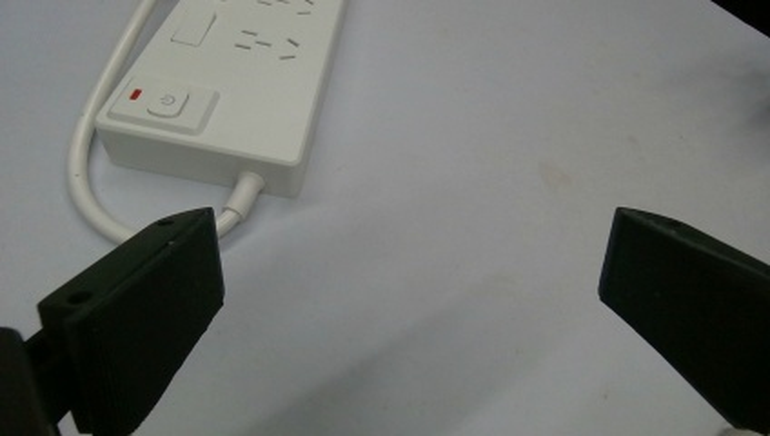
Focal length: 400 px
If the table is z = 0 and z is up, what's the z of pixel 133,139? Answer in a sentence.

It's 1.8 cm up.

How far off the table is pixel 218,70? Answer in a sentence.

It's 2.3 cm up.

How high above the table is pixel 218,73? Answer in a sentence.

It's 2.3 cm up.

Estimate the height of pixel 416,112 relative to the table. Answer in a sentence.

Its height is 0.0 cm.

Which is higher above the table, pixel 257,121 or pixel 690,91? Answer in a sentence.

Pixel 257,121 is higher.

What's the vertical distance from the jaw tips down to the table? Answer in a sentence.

The tips are 6.2 cm up.

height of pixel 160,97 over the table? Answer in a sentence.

It's 2.5 cm up.

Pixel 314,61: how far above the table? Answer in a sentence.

It's 2.4 cm up.

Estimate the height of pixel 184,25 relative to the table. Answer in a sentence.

It's 2.3 cm up.

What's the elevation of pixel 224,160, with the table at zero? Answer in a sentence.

It's 1.7 cm up.

